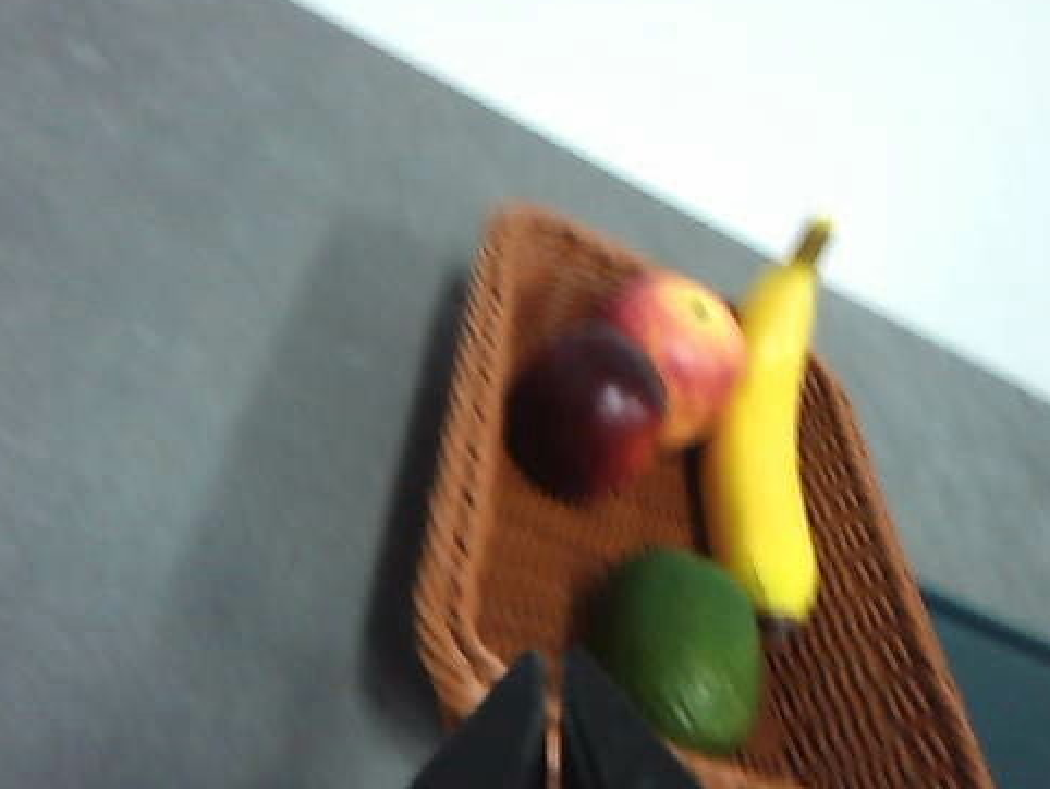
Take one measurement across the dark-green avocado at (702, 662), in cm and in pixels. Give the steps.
Physical size ~ 6.4 cm
Opposite edges: (619, 565), (755, 724)
Size in pixels = sqrt((755 - 619)**2 + (724 - 565)**2) = 209 px
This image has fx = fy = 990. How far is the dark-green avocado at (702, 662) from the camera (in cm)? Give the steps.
Distance from the camera = focal length * physical size / size in pixels = 990 * 6.4 / 209 = 30.3 cm
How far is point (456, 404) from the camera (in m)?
0.31
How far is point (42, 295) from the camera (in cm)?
34.2
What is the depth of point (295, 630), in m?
0.30
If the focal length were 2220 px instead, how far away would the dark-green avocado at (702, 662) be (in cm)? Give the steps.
Distance from the camera = focal length * physical size / size in pixels = 2220 * 6.4 / 209 = 68.0 cm
